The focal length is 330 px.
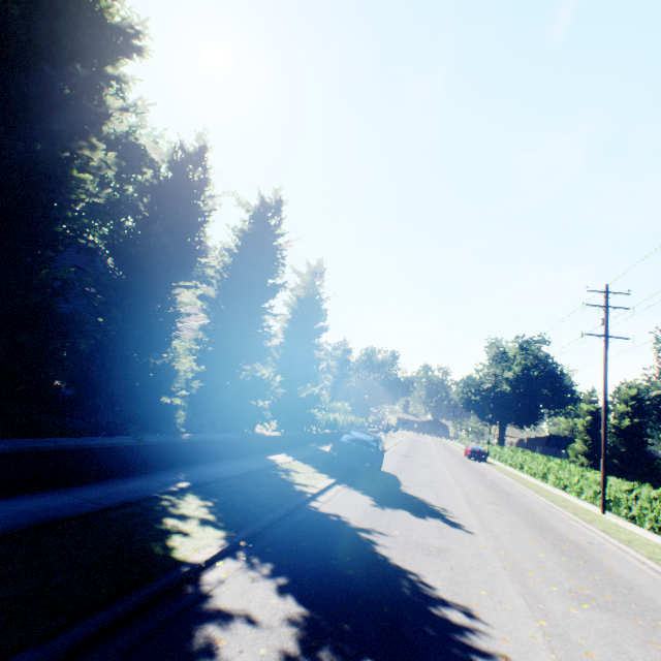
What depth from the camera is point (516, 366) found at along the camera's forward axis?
206 ft

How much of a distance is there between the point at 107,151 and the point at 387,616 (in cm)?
1406

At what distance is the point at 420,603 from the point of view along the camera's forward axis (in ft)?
15.0

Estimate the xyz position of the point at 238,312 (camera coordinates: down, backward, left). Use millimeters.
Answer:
(-647, -11836, 3310)

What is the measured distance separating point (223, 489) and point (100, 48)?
9.19 metres

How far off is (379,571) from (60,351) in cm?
622

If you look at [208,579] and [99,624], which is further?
[208,579]

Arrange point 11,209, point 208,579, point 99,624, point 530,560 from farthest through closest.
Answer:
point 530,560 > point 11,209 > point 208,579 > point 99,624

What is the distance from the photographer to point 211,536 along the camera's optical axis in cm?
505

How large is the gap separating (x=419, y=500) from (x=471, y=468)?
18.2 meters

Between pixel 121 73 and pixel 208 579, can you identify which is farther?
pixel 121 73

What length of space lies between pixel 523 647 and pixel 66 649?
491cm

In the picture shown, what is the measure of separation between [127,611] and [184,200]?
28.3 ft

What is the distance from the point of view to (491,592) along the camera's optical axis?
17.7 ft

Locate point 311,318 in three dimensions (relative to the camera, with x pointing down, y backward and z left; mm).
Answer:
(-656, -18266, 1056)

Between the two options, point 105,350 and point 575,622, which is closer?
point 575,622

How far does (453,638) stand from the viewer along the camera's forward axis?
3.96m

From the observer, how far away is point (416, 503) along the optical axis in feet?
34.3

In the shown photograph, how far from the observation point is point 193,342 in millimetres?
13195

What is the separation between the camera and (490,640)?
4066mm

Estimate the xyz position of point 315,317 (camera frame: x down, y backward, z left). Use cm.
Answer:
(-77, -1961, 89)

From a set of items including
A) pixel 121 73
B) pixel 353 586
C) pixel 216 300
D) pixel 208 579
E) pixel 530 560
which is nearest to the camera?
pixel 208 579

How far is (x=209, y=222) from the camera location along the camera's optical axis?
10.0m
